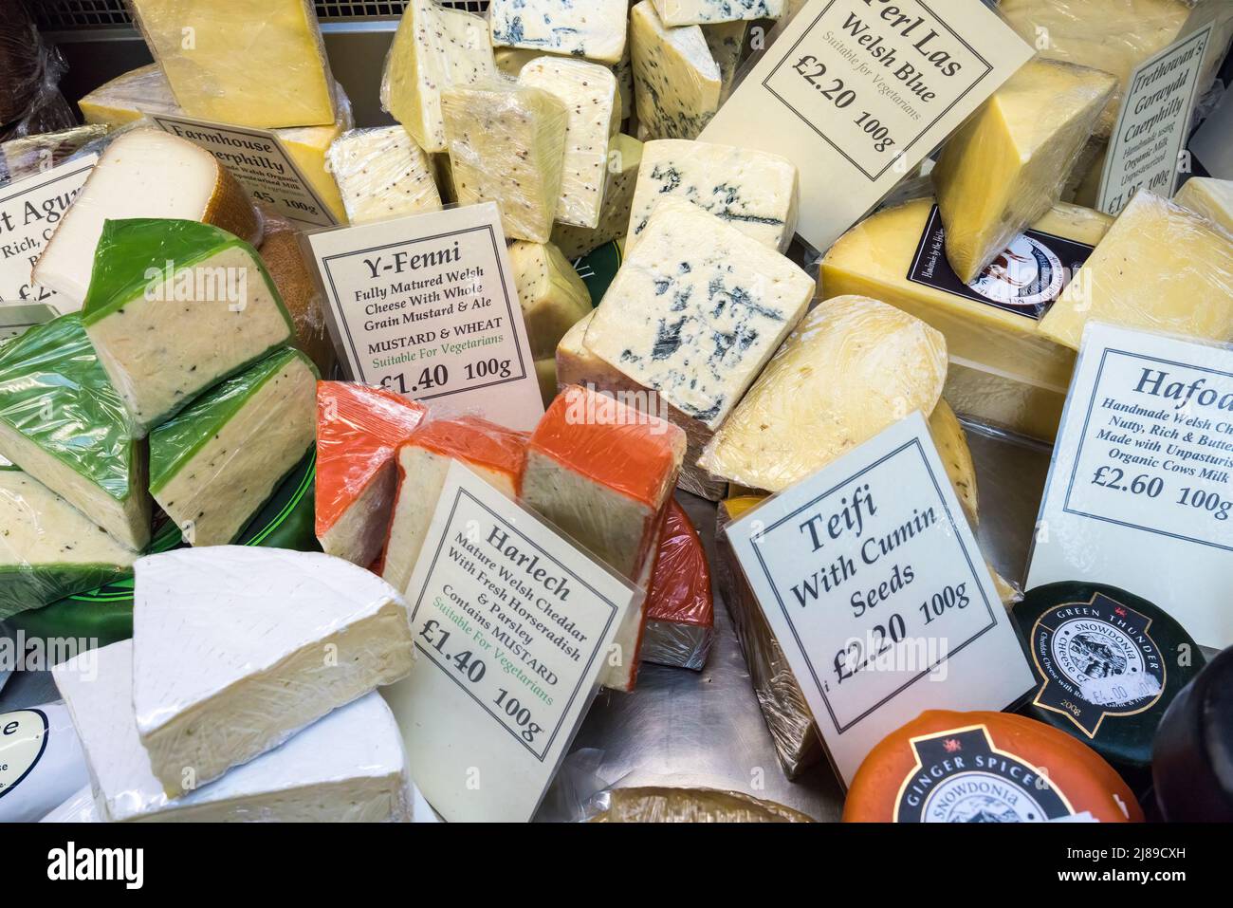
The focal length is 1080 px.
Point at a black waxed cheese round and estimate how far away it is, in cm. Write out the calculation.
Pixel: (1102, 665)
Edges: (1039, 586), (1154, 734)
Size in the image = √((1154 - 1039)² + (734 - 586)²) = 187 px
Actual size ≈ 7.0 cm
Distance = focal length × actual size / size in the image = 1080 × 7.0 / 187 = 40.4 cm
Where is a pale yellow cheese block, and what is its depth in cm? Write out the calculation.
Pixel: (1014, 158)
Edges: (947, 257), (1077, 66)
Size in the image = √((1077 - 947)² + (257 - 66)²) = 231 px
Actual size ≈ 10.9 cm
Distance = focal length × actual size / size in the image = 1080 × 10.9 / 231 = 51.0 cm
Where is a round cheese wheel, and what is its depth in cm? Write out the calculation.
Pixel: (984, 773)
Edges: (858, 771), (1125, 784)
Size in the image = √((1125 - 858)² + (784 - 771)²) = 267 px
Actual size ≈ 8.4 cm
Distance = focal length × actual size / size in the image = 1080 × 8.4 / 267 = 34.0 cm
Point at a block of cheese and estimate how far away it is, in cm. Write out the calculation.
Pixel: (254, 788)
Edges: (77, 730), (407, 788)
Size in the image = √((407 - 77)² + (788 - 730)²) = 335 px
Actual size ≈ 11.6 cm
Distance = focal length × actual size / size in the image = 1080 × 11.6 / 335 = 37.4 cm
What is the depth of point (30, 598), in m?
0.445
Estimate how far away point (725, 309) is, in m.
0.483
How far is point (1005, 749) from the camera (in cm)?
34.4
